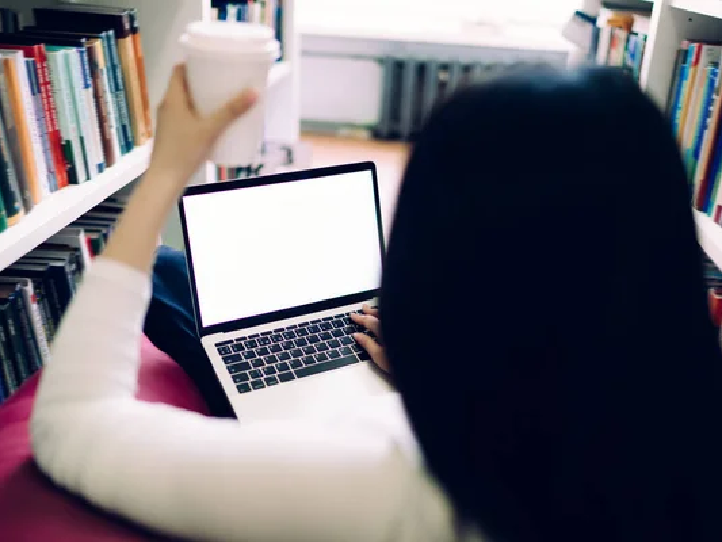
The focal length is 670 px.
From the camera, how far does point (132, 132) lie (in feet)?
4.27

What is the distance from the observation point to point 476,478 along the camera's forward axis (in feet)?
1.79

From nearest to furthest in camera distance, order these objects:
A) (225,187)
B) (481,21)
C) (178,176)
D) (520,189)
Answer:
(520,189) → (178,176) → (225,187) → (481,21)

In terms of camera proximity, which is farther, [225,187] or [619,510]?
[225,187]

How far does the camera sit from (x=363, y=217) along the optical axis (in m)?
1.20

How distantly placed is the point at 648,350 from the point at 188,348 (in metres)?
0.68

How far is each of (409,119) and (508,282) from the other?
433 cm

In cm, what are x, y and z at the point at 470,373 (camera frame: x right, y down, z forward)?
(9, 8, 52)

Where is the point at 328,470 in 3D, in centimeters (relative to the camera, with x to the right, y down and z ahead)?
(-3, 17, 55)

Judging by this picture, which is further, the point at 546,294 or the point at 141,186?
the point at 141,186

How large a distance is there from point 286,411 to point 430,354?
44 centimetres

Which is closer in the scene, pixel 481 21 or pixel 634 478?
pixel 634 478

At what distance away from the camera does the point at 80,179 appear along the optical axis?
3.67 ft

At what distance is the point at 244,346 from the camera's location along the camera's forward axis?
1.03m

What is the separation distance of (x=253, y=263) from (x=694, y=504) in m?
0.72

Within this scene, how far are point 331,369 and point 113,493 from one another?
46 centimetres

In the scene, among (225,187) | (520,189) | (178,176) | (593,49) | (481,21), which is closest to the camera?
(520,189)

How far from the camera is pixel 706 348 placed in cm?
56

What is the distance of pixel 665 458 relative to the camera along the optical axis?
542 mm

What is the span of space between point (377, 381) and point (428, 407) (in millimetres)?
464

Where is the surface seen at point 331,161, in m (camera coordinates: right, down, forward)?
(-0.18, -0.67, 4.12)

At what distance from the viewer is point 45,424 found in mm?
616

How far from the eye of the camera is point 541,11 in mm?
4581
